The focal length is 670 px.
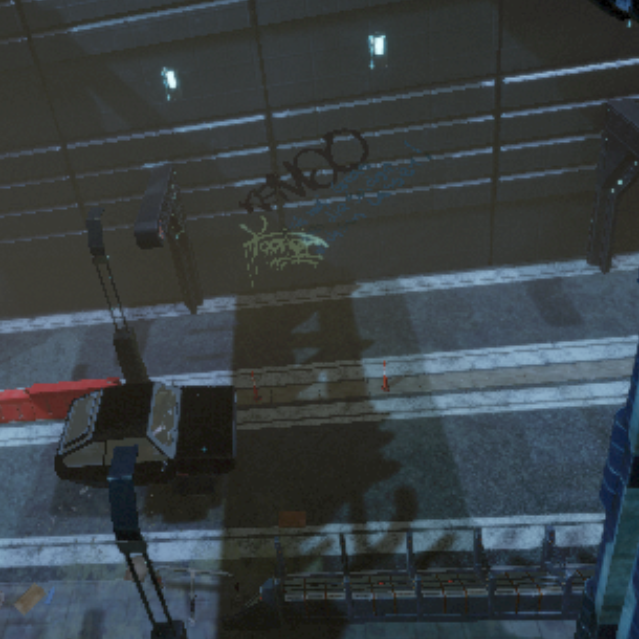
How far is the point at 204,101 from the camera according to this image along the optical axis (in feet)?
58.1

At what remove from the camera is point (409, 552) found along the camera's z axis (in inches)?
528

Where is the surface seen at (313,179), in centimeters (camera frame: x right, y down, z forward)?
(-27, -407, 1920)

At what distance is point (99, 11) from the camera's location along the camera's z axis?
51.6ft

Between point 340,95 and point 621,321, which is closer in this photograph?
point 340,95

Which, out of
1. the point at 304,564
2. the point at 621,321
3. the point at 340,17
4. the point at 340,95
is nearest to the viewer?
the point at 304,564

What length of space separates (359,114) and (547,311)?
24.5 feet

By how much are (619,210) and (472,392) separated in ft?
22.2

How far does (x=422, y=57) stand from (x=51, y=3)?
969 cm

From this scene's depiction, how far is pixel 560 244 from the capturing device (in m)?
21.4

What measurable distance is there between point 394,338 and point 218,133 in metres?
7.51

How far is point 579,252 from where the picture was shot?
71.1ft

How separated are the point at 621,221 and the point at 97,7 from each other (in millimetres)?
15873

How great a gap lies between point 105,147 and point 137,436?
873 centimetres

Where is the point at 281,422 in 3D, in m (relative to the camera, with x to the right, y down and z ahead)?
(-1.07, 2.49, 17.23)

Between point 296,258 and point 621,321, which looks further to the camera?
point 296,258

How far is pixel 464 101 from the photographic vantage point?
18.2m

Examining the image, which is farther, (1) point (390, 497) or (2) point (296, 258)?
(2) point (296, 258)

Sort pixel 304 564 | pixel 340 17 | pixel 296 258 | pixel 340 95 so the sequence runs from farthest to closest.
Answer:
pixel 296 258
pixel 340 95
pixel 340 17
pixel 304 564

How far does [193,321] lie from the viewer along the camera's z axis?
68.0ft

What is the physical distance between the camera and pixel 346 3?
16.3m

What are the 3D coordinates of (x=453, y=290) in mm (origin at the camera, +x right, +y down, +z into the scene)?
(3769, -983, 20985)

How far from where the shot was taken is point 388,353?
19.0m
